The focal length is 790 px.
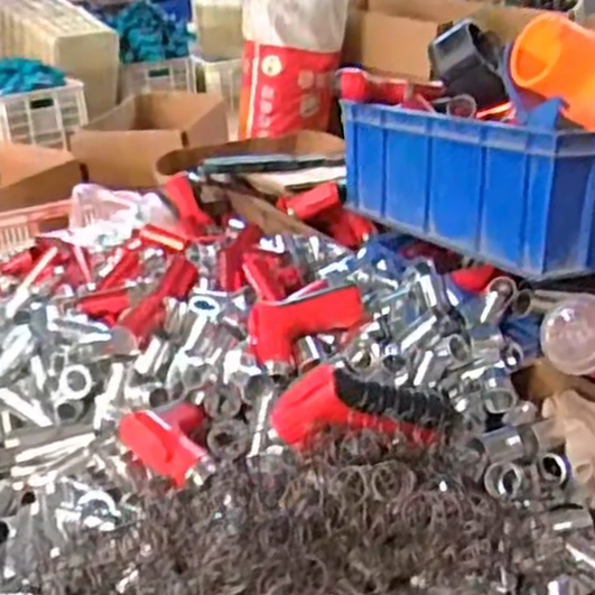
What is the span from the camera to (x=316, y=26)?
2789 mm

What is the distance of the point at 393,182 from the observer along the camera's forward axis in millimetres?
951

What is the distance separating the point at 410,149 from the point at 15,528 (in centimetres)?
57.1

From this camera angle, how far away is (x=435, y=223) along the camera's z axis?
2.936 feet

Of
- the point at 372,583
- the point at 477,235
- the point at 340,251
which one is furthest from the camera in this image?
the point at 340,251

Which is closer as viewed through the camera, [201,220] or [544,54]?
[544,54]

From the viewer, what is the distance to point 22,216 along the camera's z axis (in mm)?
2145

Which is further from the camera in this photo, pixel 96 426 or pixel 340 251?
pixel 340 251

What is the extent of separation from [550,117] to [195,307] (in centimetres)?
39.0

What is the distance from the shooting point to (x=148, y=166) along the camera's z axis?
2700 mm

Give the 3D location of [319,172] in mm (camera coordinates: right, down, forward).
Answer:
(33, -182, 1147)

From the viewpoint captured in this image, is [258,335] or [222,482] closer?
[222,482]

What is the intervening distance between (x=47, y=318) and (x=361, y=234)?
1.449 feet

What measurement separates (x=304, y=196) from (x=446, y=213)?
0.867 ft

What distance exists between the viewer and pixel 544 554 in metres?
0.58

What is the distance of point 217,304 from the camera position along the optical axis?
0.81m

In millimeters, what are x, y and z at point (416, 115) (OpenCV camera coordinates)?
(134, -204, 883)

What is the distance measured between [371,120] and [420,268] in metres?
0.22

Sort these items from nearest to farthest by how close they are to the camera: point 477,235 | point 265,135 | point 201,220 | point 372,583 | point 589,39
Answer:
point 372,583, point 589,39, point 477,235, point 201,220, point 265,135

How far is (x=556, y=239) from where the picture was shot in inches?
29.13

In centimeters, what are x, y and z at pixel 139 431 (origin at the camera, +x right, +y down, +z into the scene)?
(-11.6, 9.9, 59.0)

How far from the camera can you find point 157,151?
2.77m

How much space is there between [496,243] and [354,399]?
1.011 ft
